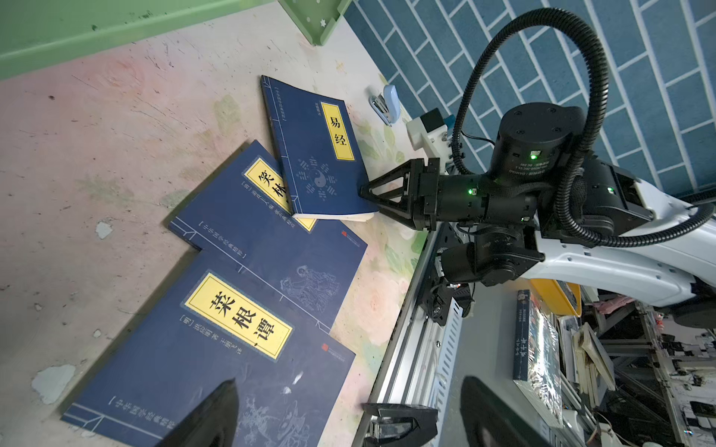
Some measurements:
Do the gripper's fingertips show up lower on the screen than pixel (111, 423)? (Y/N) N.
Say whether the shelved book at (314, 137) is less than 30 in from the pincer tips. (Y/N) Y.
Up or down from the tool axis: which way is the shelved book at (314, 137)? Up.
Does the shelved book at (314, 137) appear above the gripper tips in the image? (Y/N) Y.
